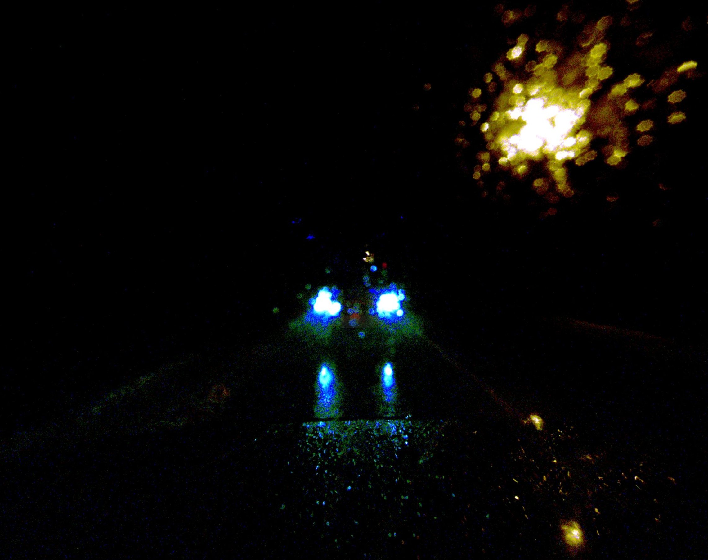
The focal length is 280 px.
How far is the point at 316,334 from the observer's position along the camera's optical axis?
6567mm

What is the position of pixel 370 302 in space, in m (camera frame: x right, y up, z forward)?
(0.37, -0.51, 6.39)

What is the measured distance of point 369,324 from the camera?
6.04 meters

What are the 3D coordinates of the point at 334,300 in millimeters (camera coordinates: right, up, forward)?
(-463, -474, 6623)

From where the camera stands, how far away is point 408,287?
2761 centimetres

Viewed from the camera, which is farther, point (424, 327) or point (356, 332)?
point (424, 327)

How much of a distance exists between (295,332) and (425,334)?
3.64 m

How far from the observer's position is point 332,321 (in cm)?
600

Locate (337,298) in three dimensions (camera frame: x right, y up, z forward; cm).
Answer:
(-39, -45, 675)

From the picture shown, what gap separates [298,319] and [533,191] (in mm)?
10546

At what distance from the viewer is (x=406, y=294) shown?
20.3 m

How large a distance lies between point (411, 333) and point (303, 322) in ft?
12.6

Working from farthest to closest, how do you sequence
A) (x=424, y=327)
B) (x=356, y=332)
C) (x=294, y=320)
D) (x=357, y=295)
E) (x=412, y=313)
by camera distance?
(x=412, y=313) → (x=294, y=320) → (x=424, y=327) → (x=357, y=295) → (x=356, y=332)

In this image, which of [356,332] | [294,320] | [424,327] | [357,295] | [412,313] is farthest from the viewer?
[412,313]

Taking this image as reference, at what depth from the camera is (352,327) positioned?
6009 mm

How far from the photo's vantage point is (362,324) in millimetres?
6040

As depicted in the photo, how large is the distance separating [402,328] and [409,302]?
718 cm

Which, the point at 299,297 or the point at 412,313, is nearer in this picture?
the point at 412,313

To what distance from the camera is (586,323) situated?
8355 millimetres

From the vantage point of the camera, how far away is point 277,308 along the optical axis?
12899mm

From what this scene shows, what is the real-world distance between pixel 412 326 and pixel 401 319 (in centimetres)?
127

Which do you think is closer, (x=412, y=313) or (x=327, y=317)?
(x=327, y=317)

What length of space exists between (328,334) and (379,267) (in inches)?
2822
